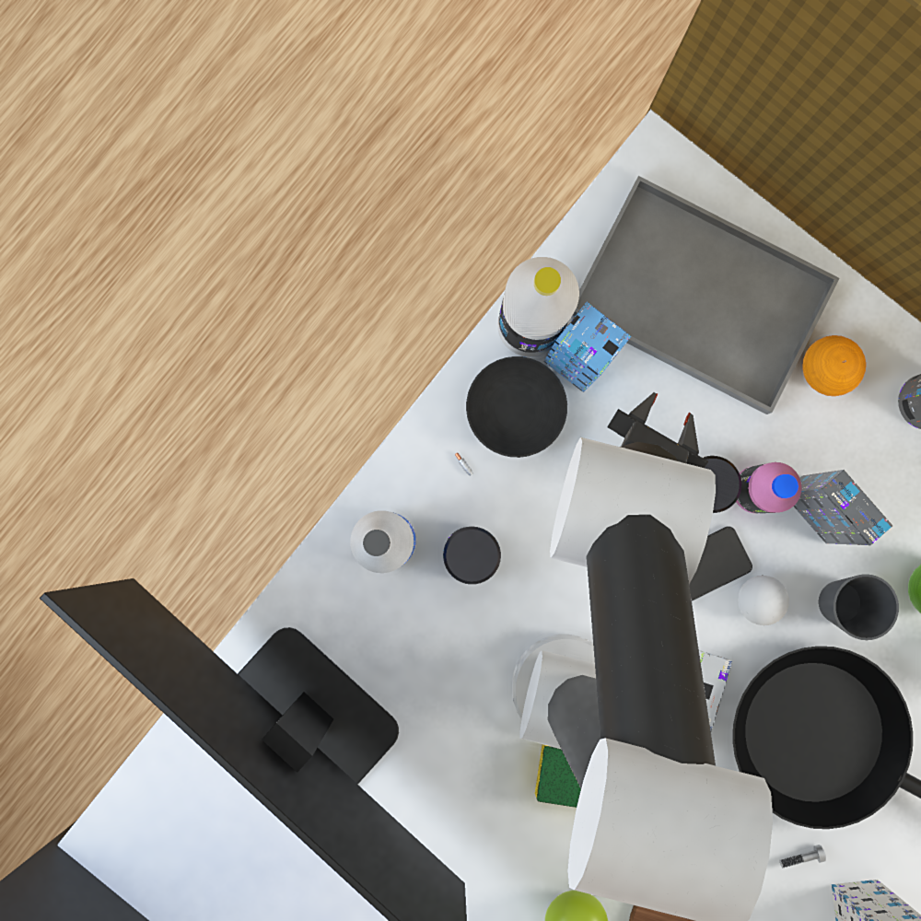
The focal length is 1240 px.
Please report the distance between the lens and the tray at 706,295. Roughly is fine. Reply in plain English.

The tray at 706,295 has a depth from the camera of 1.7 m.

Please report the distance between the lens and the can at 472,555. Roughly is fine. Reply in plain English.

The can at 472,555 has a depth from the camera of 1.6 m.

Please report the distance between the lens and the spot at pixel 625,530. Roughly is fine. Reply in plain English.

The spot at pixel 625,530 has a depth from the camera of 1.0 m.

